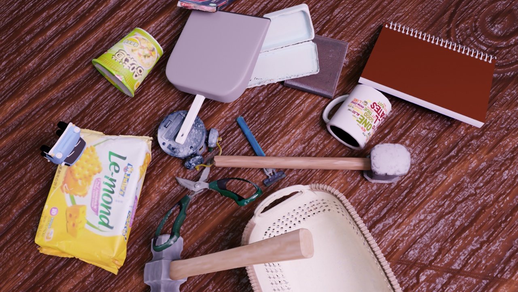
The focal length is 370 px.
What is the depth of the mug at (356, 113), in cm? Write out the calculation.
Edges: (375, 89), (337, 139)
True size across the view ≈ 11.4 cm
Size in the image = sqrt((375 - 337)^2 + (139 - 89)^2) = 63 px
Depth = focal length * true size / size in the image = 370 * 11.4 / 63 = 67.0 cm
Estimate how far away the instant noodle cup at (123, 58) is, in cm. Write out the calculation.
Edges: (150, 35), (109, 81)
True size across the view ≈ 12.2 cm
Size in the image = sqrt((150 - 109)^2 + (81 - 35)^2) = 62 px
Depth = focal length * true size / size in the image = 370 * 12.2 / 62 = 72.8 cm
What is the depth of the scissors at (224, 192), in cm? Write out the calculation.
Edges: (152, 247), (260, 188)
True size across the view ≈ 20.4 cm
Size in the image = sqrt((260 - 152)^2 + (247 - 188)^2) = 123 px
Depth = focal length * true size / size in the image = 370 * 20.4 / 123 = 61.4 cm
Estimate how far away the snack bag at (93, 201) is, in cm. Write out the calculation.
Edges: (118, 135), (85, 262)
True size across the view ≈ 23.8 cm
Size in the image = sqrt((118 - 85)^2 + (262 - 135)^2) = 131 px
Depth = focal length * true size / size in the image = 370 * 23.8 / 131 = 67.2 cm
